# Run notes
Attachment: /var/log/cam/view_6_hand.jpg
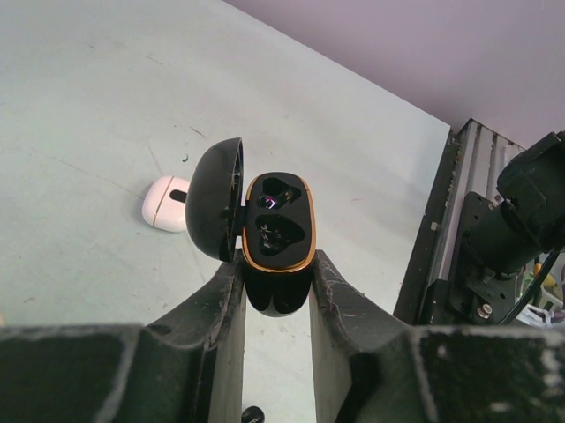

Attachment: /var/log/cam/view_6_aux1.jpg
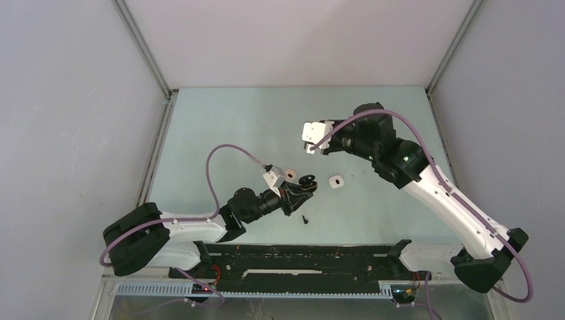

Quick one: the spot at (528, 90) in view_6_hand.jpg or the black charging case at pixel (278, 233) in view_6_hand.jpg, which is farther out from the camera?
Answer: spot at (528, 90) in view_6_hand.jpg
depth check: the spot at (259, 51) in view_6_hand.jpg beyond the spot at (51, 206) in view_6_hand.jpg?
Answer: yes
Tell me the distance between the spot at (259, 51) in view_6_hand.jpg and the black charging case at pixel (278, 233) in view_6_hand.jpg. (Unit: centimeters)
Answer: 52.5
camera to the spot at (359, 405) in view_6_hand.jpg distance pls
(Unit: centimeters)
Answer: 5.9
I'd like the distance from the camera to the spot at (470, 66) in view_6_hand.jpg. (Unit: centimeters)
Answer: 58.7
